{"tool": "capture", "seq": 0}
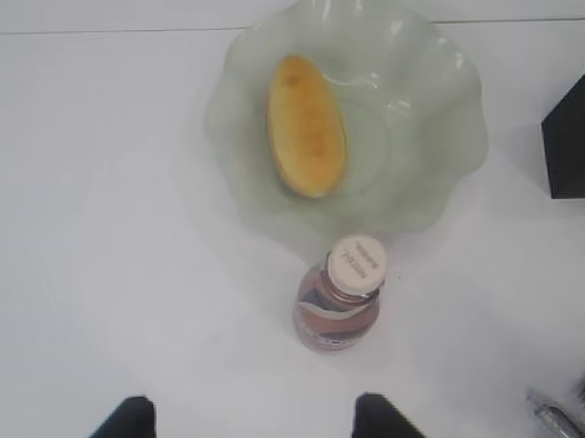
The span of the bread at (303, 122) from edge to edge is 58 millimetres.
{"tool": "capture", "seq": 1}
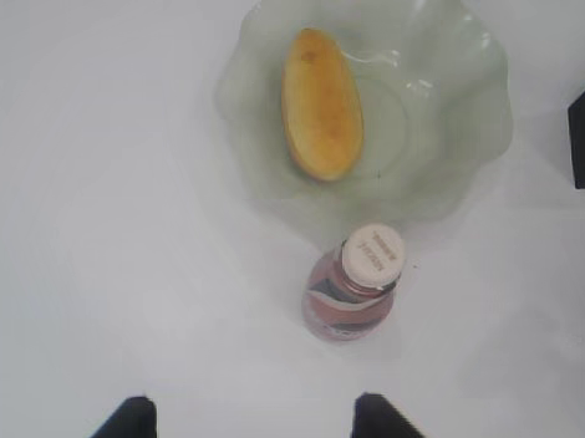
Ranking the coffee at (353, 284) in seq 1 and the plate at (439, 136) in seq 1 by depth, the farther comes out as the plate.
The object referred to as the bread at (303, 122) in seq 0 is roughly 118 millimetres long.
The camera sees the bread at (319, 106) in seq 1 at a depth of 445 millimetres.
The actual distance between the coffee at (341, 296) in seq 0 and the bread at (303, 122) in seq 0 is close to 173 millimetres.
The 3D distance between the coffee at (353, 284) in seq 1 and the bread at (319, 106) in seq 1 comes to 172 millimetres.
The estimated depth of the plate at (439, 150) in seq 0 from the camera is 496 millimetres.
